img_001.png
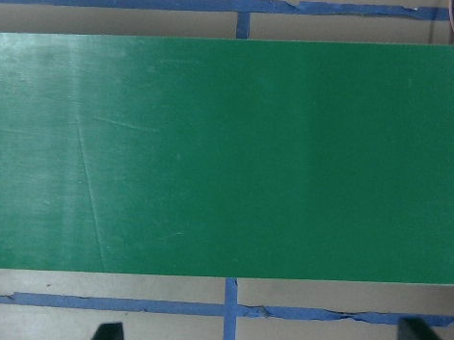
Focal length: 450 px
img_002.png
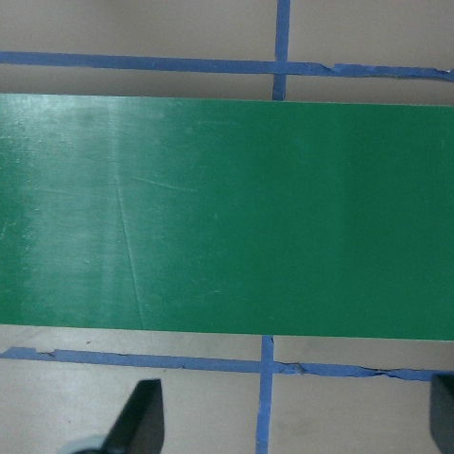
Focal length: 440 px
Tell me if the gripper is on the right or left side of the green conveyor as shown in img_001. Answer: right
